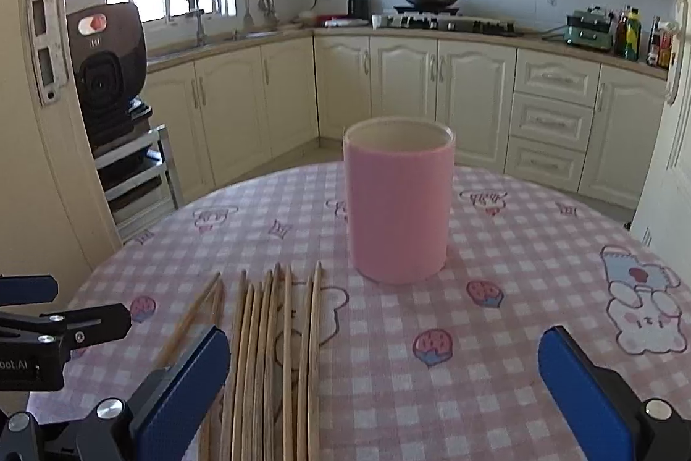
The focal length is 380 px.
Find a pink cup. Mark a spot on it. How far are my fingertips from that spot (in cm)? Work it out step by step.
Where the fingertips would meet: at (385, 327), depth ≈ 12.9 cm
Pink cup: at (396, 160), depth ≈ 23.6 cm
Forward = object depth − fingertip depth = 23.6 − 12.9 = 10.7 cm
Right of the fingertips ≈ 0.7 cm
Down from the fingertips ≈ -7.4 cm
Straight-line distance = √(forward² + right² + down²) = √(10.7² + 0.7² + (-7.4)²) = 13.0 cm
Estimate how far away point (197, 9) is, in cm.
182.5
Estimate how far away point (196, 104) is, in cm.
152.6
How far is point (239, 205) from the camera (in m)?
0.393
